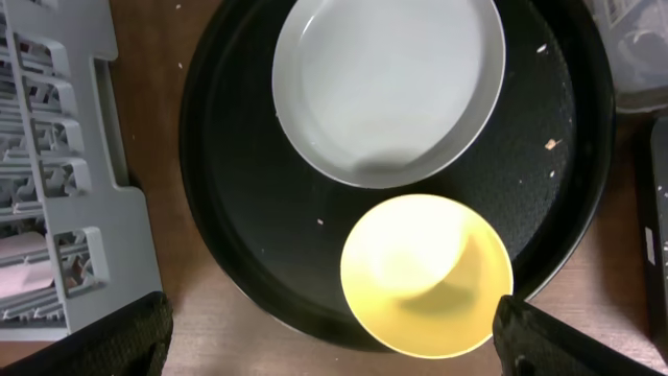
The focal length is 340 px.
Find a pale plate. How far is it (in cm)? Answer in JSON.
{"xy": [388, 89], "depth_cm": 28.5}
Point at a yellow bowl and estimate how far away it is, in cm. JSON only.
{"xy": [427, 274], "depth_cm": 27.1}
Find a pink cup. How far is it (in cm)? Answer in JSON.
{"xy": [25, 276], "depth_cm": 39.5}
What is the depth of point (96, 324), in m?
0.072
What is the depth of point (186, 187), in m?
0.349
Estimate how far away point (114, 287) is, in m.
0.345
